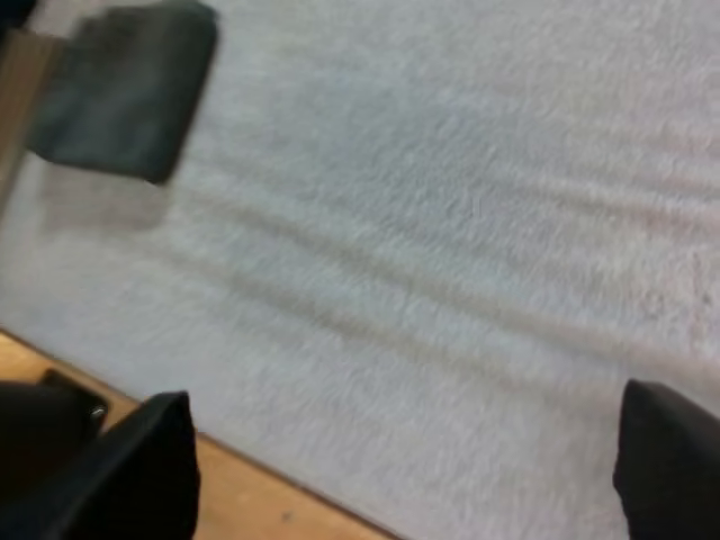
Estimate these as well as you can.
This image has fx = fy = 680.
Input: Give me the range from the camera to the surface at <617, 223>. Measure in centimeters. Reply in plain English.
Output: It's 36.8 centimeters away.
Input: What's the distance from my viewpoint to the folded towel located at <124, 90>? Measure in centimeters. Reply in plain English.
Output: 56.6 centimeters or so.
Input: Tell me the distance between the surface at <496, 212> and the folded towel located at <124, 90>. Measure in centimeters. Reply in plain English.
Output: It comes to 34.0 centimeters.
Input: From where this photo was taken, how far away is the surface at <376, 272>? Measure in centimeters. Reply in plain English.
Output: 43.1 centimeters.
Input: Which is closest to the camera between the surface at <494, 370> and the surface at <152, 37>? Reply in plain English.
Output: The surface at <494, 370> is closest.
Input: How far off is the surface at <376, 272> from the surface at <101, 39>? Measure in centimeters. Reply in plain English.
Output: About 34.7 centimeters apart.
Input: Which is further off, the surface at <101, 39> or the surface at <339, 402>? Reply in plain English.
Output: The surface at <101, 39> is more distant.
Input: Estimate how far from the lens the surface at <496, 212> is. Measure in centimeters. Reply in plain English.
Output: Roughly 40.3 centimeters.
